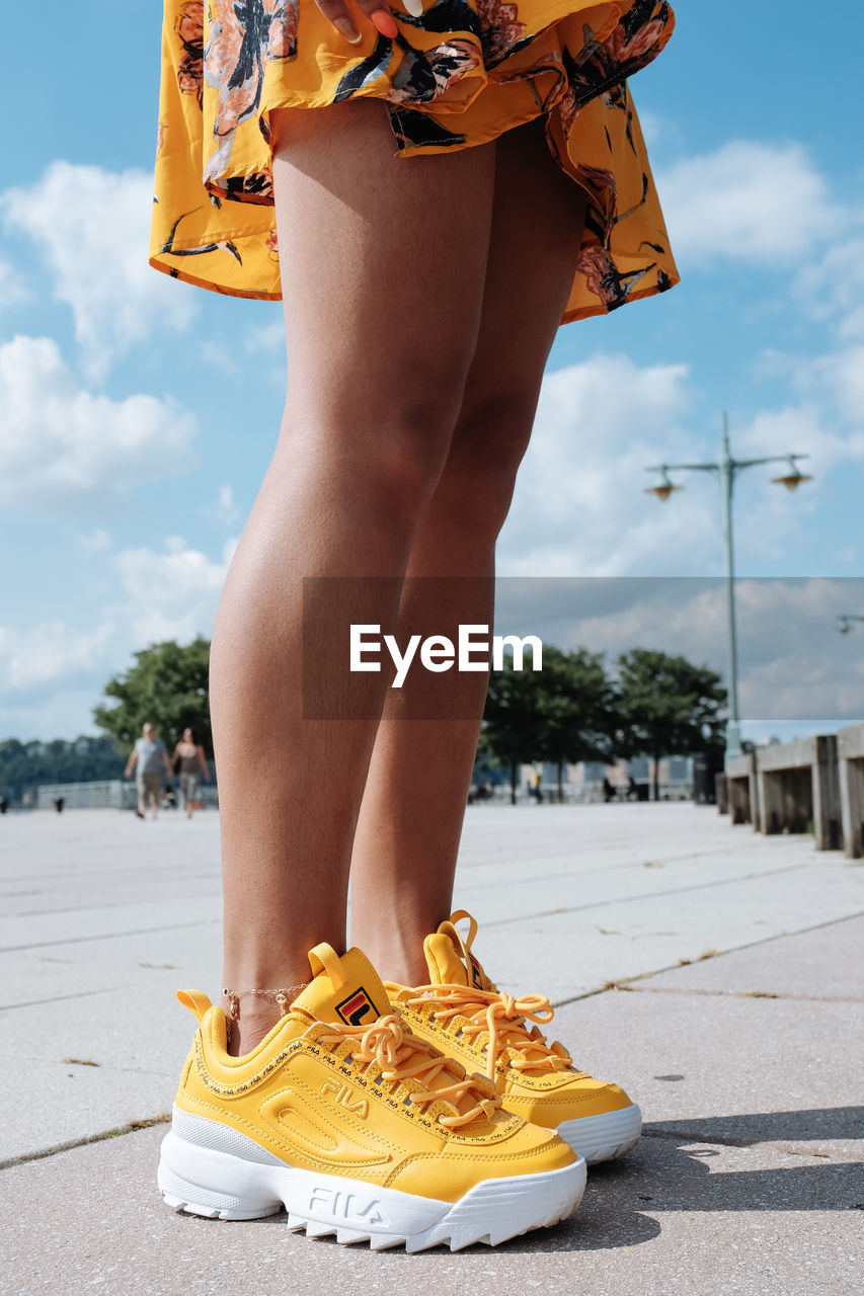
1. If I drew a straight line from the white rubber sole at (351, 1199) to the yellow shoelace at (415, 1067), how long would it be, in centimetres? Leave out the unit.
9.4
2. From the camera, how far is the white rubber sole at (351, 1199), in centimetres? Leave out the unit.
104.7
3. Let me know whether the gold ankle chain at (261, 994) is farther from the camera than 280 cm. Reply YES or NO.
NO.
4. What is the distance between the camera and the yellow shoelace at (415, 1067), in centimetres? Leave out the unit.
110.4
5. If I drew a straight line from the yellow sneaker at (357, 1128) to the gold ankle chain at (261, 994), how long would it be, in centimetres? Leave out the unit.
10.7
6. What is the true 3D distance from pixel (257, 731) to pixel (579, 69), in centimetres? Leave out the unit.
51.4
